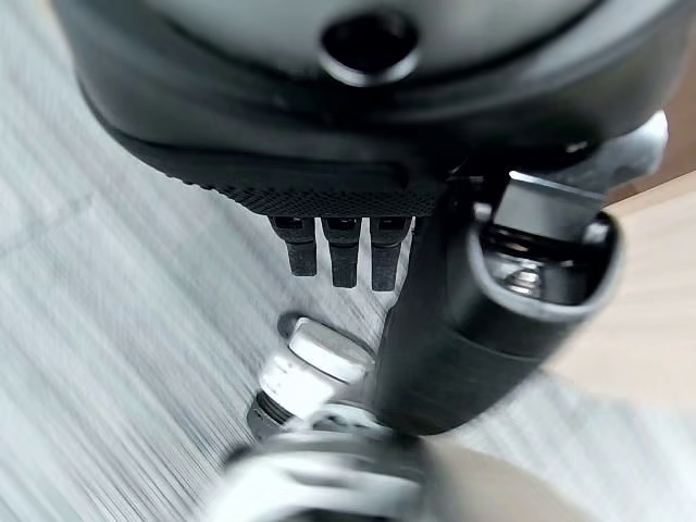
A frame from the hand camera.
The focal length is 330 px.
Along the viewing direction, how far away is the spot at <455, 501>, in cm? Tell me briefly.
Seen from the camera, the spot at <455, 501> lies at a depth of 16.4 cm.

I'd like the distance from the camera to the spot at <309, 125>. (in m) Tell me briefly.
From the viewpoint of this photo, the spot at <309, 125> is 0.047 m away.

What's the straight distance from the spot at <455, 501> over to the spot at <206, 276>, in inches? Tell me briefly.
A string stretched from the spot at <455, 501> to the spot at <206, 276> would measure 20.2 in.

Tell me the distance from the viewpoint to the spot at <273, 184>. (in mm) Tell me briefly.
In this image, the depth of the spot at <273, 184> is roughly 66 mm.

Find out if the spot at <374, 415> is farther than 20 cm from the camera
No

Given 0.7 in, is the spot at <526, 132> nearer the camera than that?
No

